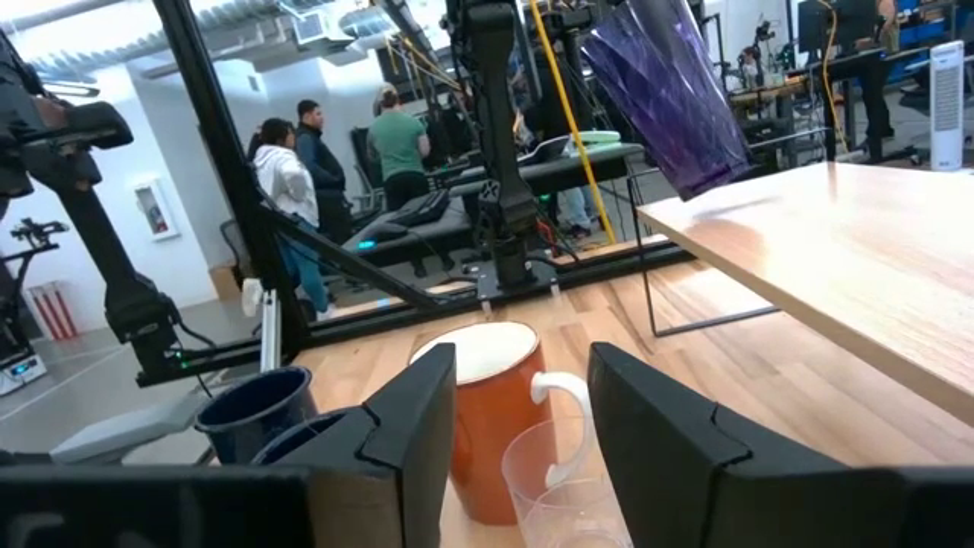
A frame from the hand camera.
Prompt: Tell me whether the hand should shift up or down, as the wrist camera sees it, to point at the tumbler at x=665, y=89.
Options: up | down
Response: up

Prompt: What's the approach distance from the fingertips to the orange-brown mug at x=495, y=410?
Options: 0.158 m | 0.222 m
Response: 0.158 m

Prompt: Robot, is the shelf plank at x=853, y=259 under 0.63 m from your finger tips?
Options: Yes | No
Response: Yes

Prompt: how far left or right do the fingers have to go to be in line with the tumbler at x=665, y=89
Options: 0.139 m to the right | 0.139 m to the left
Response: 0.139 m to the right

Prompt: How far does the orange-brown mug at x=495, y=410 sit to either side of the jaws in m?
Response: 0.006 m to the left

Prompt: Looking through the gripper camera, what's the vertical distance between the gripper's aim line and the orange-brown mug at x=495, y=410?
Options: 0.127 m up | 0.127 m down
Response: 0.127 m down

